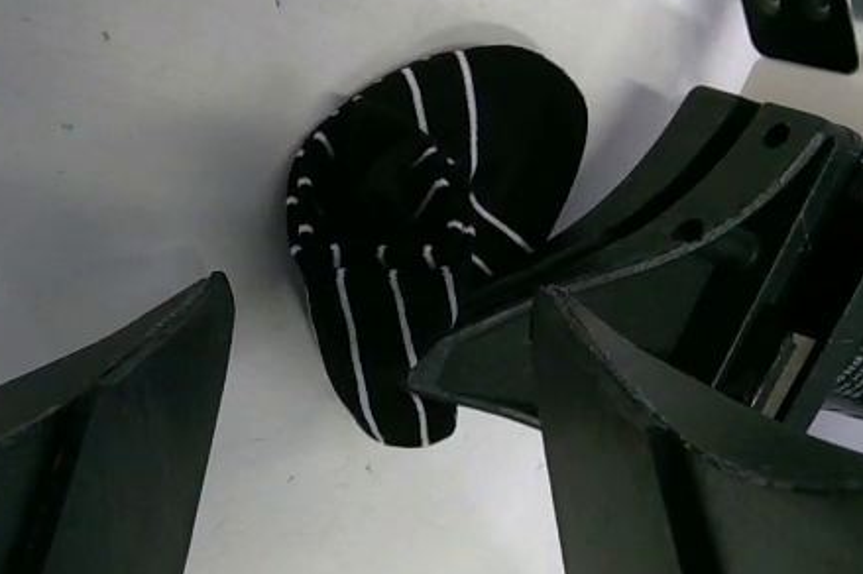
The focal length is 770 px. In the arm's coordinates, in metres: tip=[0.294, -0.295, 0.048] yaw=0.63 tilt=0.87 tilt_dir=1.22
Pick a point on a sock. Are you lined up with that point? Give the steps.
Sock: at (427, 187)
Spot straight below the gripper: (287, 245)
Error right in the image ≈ 0.028 m
Error up in the image ≈ 0.010 m
Image right, in the arm's axes = (cos(yaw), sin(yaw)) = (cos(0.63), sin(0.63)) = (0.808, 0.589)
Image up, in the arm's axes = (-sin(yaw), cos(yaw)) = (-0.589, 0.808)
Move = error right × image right + error up × image up = 0.028 × (0.808, 0.589) + 0.010 × (-0.589, 0.808) = (0.017, 0.025) m
New position = tip + move = (0.294, -0.295) + (0.017, 0.025) = (0.311, -0.270) m
Length of the move = √(0.017² + 0.025²) = 0.030 m
Lined up (within 0.02 m)? 0.030 ≥ 0.02, so no
